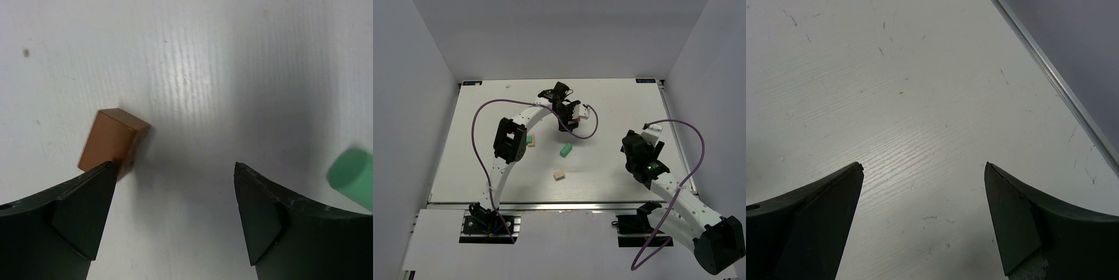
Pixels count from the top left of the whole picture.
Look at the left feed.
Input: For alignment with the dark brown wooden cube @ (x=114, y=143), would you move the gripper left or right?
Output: left
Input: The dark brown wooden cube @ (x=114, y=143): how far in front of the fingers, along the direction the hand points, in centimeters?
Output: about 1.1 centimeters
